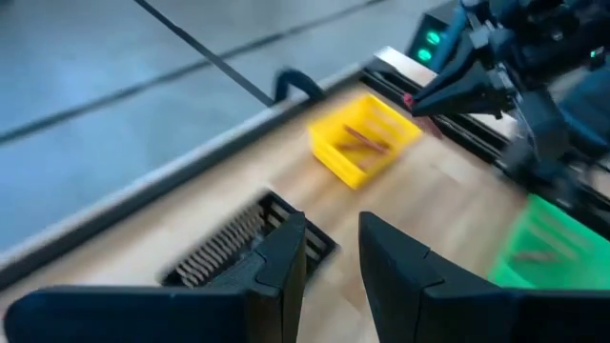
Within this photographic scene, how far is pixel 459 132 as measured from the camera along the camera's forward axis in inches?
22.53

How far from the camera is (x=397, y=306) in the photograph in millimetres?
71

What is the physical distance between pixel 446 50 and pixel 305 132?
126.7 centimetres

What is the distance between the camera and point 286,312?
63mm

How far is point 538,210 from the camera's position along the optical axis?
44.2cm

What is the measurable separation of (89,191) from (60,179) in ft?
0.482

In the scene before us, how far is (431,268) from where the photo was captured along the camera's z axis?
0.066 m

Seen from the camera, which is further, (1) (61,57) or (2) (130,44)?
(2) (130,44)

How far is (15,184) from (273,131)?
1414mm

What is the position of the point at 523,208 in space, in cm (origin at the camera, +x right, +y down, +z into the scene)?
(35.4, 5.5, 49.9)

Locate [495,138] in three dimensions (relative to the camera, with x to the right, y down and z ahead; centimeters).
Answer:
(35.5, -6.7, 57.7)

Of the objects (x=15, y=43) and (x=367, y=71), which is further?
(x=15, y=43)

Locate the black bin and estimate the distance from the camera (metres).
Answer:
(224, 250), 0.355 metres

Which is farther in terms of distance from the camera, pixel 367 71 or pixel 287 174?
pixel 367 71

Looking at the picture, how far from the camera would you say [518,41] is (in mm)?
244

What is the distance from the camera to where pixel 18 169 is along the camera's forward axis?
1.338 m

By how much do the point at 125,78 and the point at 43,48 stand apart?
1.913ft

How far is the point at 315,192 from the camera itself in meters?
0.452

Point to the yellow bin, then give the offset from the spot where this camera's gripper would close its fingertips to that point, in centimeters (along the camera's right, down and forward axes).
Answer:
[363, 140], offset (8.4, -7.5, 40.6)
